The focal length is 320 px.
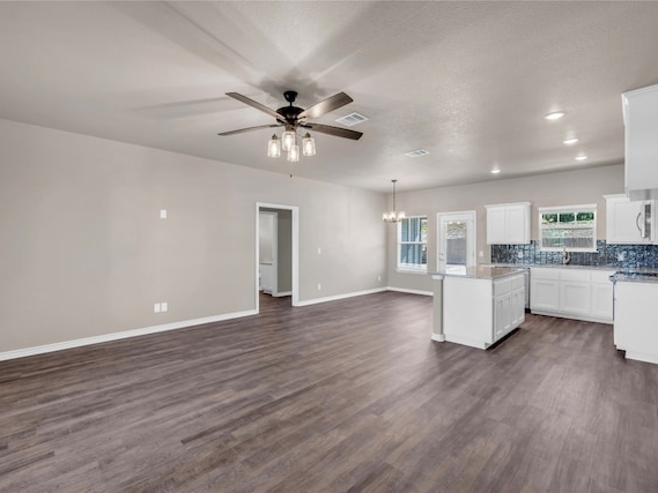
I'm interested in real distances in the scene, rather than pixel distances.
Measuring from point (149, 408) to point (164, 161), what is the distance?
3.73 metres

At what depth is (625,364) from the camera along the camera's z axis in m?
3.87

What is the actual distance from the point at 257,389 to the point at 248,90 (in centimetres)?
289

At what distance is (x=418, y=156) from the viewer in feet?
17.6

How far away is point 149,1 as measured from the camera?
1.88 metres

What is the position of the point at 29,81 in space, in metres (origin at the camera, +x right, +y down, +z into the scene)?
(-2.73, -1.51, 2.81)

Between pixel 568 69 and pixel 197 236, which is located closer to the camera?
pixel 568 69

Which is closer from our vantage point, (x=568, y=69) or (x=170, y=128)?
(x=568, y=69)

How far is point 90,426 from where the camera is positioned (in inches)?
96.0

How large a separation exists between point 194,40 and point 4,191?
3.38 metres

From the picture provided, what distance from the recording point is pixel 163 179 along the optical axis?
4.98 m

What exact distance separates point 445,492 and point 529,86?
10.9 feet

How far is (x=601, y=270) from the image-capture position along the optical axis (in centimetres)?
574

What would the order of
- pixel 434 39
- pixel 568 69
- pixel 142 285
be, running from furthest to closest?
1. pixel 142 285
2. pixel 568 69
3. pixel 434 39

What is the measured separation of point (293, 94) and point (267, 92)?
272 mm

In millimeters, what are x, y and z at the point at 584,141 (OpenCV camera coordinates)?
(3586, -1480, 4620)

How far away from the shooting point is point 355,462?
2.08 metres

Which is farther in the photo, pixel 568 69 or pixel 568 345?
pixel 568 345

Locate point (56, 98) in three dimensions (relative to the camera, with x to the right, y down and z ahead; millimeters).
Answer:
(-2780, -1506, 3148)

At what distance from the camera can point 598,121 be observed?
3890mm

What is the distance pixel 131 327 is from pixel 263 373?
2.55m

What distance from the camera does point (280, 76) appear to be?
9.00 feet

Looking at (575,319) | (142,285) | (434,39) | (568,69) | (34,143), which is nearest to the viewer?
(434,39)
